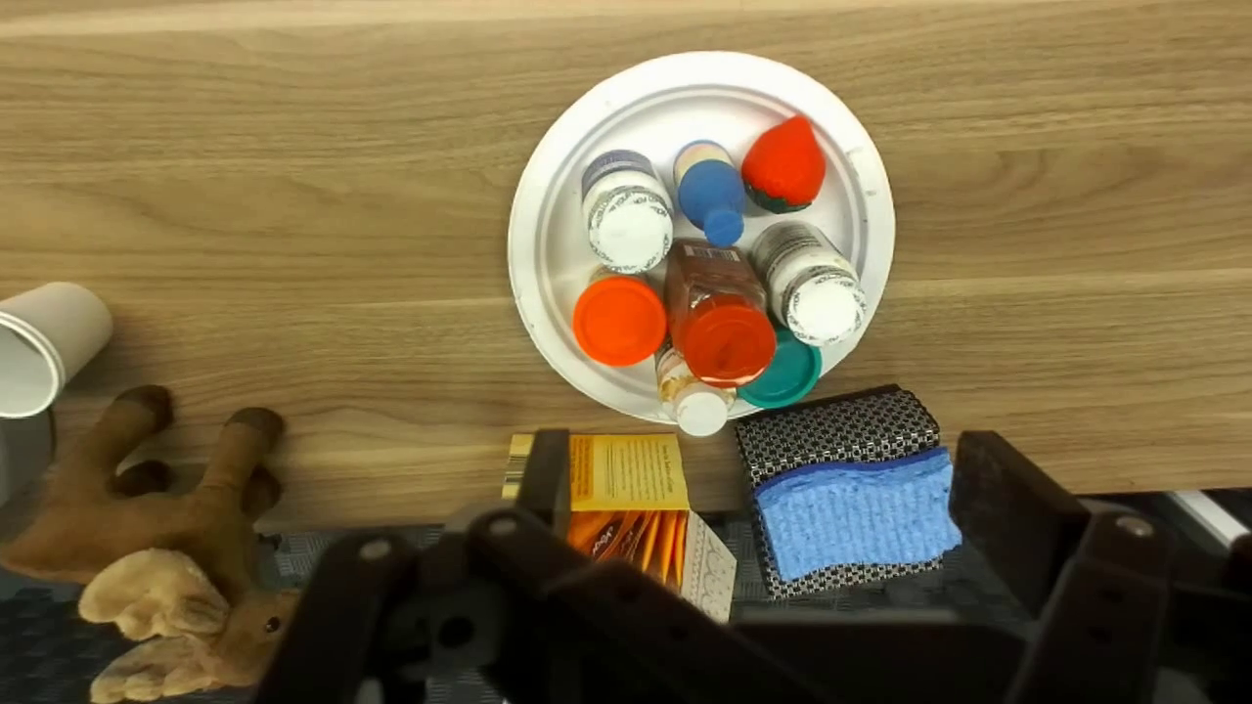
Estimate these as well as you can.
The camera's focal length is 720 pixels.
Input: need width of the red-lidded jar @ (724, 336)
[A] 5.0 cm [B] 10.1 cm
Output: A
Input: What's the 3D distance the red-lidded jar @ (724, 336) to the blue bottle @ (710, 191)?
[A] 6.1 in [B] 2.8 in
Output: B
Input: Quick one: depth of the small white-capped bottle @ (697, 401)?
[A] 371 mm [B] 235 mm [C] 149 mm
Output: A
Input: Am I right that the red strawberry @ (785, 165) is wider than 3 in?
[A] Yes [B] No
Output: B
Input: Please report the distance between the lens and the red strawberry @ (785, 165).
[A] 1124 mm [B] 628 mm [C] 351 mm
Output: C
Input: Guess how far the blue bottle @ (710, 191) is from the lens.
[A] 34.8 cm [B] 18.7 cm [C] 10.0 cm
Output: A
